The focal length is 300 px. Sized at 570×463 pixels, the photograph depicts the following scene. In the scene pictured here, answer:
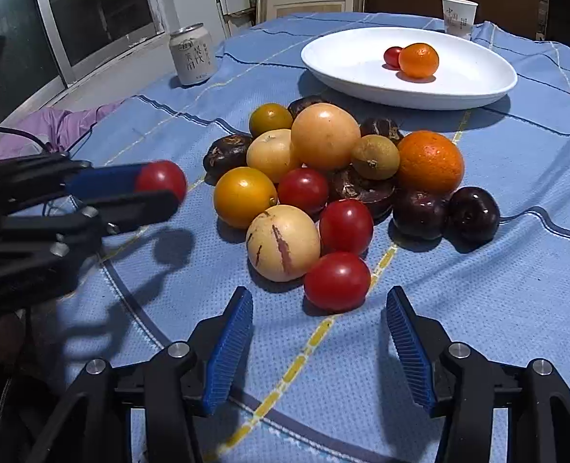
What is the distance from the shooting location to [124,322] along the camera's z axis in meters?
0.154

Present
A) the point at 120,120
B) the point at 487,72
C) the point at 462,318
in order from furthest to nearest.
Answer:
the point at 120,120, the point at 487,72, the point at 462,318

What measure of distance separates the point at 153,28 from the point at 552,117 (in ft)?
5.208

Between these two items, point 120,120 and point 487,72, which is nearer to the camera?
point 487,72

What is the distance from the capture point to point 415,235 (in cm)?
15.1

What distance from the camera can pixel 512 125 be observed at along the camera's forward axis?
0.213 m

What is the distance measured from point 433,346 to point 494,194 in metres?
0.148

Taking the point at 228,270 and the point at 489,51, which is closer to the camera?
the point at 228,270

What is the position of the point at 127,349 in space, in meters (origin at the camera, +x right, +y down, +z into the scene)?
(-0.090, 0.066, 0.141)

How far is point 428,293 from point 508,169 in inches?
5.33

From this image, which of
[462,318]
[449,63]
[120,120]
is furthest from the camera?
[120,120]

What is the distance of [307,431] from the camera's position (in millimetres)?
103

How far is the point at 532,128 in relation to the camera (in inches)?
8.10

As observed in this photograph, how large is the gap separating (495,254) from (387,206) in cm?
7.0

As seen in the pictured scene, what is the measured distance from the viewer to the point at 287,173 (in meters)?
0.183

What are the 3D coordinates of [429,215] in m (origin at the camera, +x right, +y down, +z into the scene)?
(0.074, -0.008, 0.141)

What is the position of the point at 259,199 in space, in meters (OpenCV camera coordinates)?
(-0.015, -0.018, 0.169)

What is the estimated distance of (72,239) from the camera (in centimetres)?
9.8

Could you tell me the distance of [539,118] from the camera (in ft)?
0.706

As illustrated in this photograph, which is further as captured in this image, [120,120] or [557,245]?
[120,120]

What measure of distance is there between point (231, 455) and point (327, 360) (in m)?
0.063

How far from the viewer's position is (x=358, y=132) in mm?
171

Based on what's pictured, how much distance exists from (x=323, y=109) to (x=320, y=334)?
129 millimetres
